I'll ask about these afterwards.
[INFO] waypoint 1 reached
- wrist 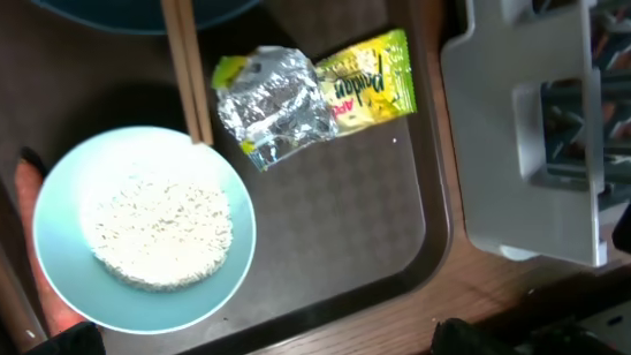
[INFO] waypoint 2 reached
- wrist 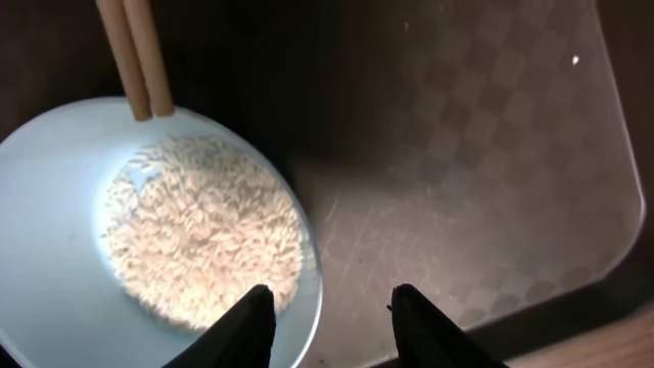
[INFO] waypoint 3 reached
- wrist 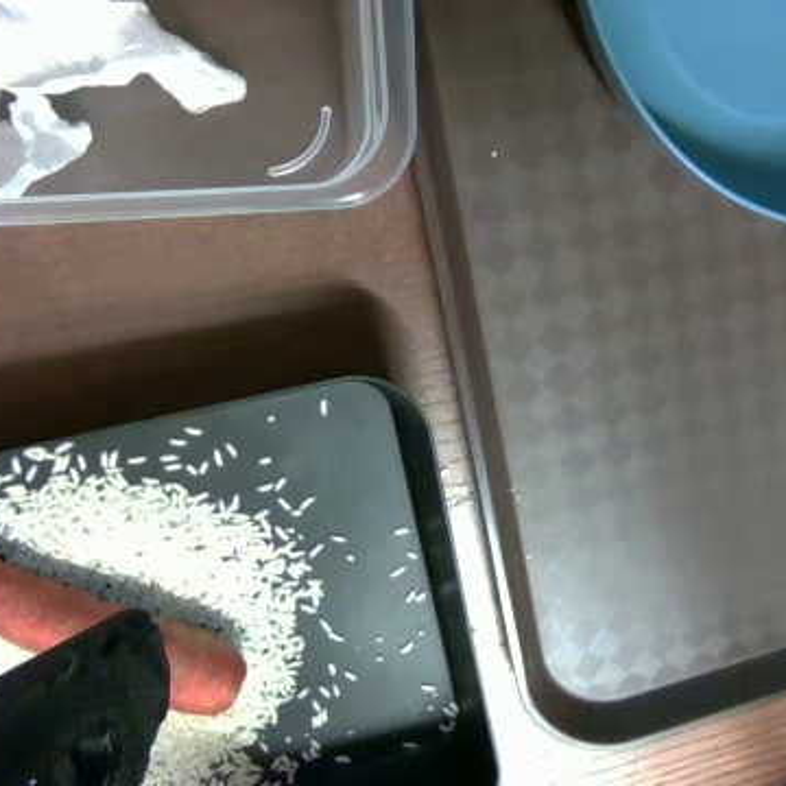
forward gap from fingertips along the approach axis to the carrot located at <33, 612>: 114 millimeters
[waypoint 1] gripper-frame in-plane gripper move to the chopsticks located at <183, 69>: Left by 39 millimeters, up by 53 millimeters
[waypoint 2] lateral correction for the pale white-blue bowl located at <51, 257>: Left
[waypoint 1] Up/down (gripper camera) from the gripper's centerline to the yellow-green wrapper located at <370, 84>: Up
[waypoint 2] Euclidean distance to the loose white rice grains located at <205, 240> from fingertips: 68 millimeters
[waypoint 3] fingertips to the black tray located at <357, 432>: 185 millimeters
